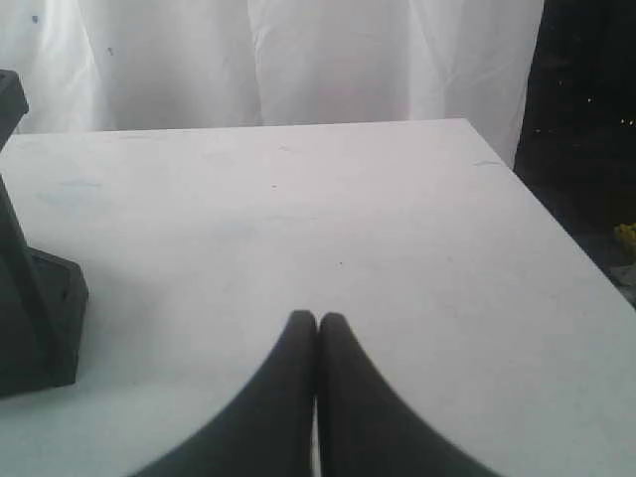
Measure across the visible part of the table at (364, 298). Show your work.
Real span ≈ 43.3 cm
Edges: (91, 298), (621, 298)
Span in the image = 621 - 91 = 530 px
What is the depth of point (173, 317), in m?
0.40
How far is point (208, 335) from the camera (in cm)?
37.8
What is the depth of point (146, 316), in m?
0.40
